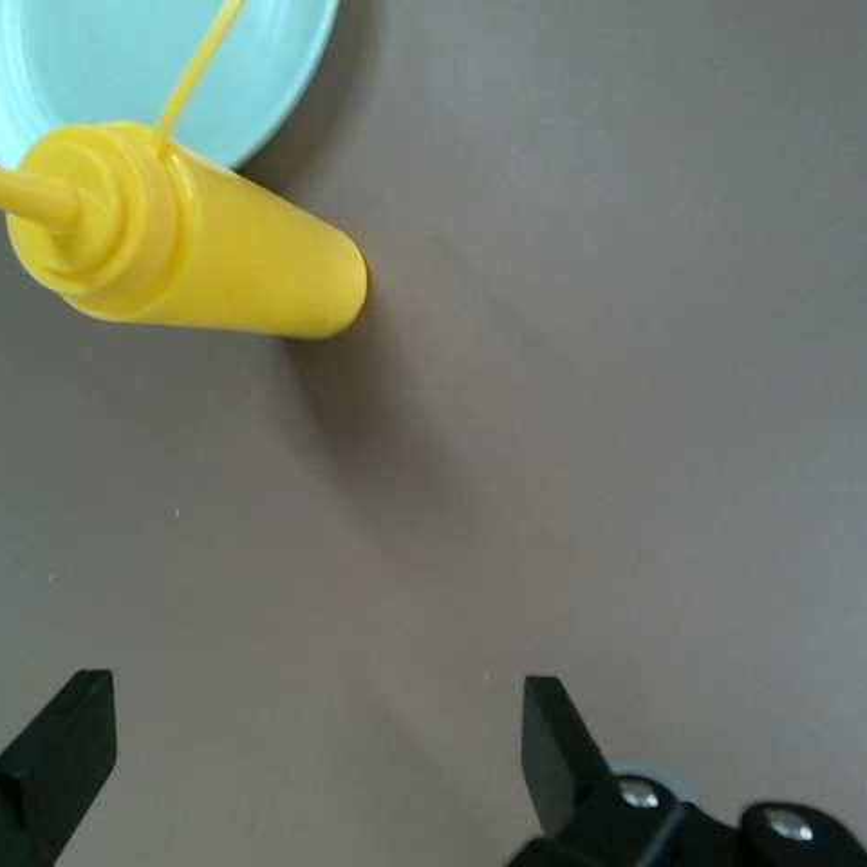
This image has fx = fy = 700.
How far is it, along the gripper's heading, from the fingertips to the plate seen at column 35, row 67?
about 18.9cm
Should you shift left or right to be lined up with the plate?
left
In the wrist image, what vertical offset does the plate have from the end effector's pointing axis?
up: 21.3cm
